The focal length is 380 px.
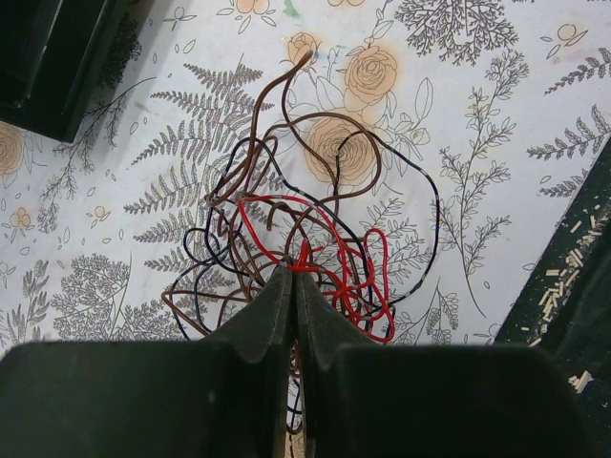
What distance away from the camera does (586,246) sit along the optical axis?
0.19 metres

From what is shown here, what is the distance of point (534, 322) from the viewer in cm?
19.9

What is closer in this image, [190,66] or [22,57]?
[190,66]

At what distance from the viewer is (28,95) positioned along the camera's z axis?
19.3 centimetres

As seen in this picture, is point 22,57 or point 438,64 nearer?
point 438,64

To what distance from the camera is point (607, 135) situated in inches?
6.71

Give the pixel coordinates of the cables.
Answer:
(305,238)

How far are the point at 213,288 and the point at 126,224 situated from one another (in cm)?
7.1

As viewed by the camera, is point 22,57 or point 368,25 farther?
point 22,57

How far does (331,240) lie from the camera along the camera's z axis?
0.677 ft

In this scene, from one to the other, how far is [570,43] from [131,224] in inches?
10.02

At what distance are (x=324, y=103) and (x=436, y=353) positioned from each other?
185 mm

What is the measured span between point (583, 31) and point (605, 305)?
0.13m

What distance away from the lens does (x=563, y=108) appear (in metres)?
0.17

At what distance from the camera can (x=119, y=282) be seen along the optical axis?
0.793ft

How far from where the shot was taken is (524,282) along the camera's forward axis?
0.18m

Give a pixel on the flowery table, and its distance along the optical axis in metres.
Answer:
(496, 114), 0.181 metres

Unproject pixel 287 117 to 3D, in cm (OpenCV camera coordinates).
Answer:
(-0.6, -6.3, 20.6)

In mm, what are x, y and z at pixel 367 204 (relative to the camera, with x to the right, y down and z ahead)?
(37, -15, 200)
